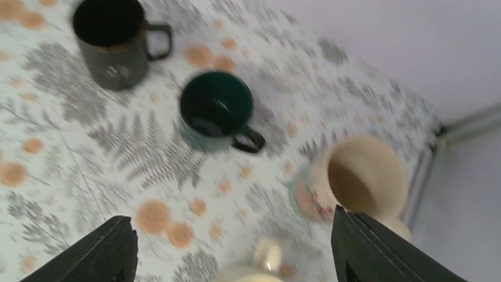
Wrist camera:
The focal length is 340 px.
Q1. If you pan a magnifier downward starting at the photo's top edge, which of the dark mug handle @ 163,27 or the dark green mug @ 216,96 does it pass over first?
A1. the dark mug handle

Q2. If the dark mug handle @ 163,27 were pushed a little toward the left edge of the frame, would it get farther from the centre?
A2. yes

